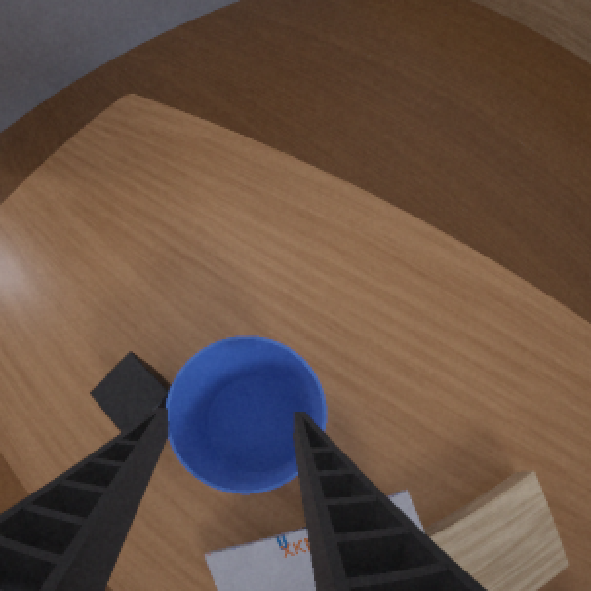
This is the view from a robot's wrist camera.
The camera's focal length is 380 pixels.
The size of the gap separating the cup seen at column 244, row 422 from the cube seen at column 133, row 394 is 0.008 m.
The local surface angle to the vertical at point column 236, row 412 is 90 deg.
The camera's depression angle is 65 deg.
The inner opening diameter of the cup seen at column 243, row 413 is 0.069 m.
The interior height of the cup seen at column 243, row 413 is 0.045 m.
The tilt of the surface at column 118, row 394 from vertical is 90 deg.
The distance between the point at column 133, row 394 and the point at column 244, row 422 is 0.062 m.
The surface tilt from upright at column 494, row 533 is 90 deg.
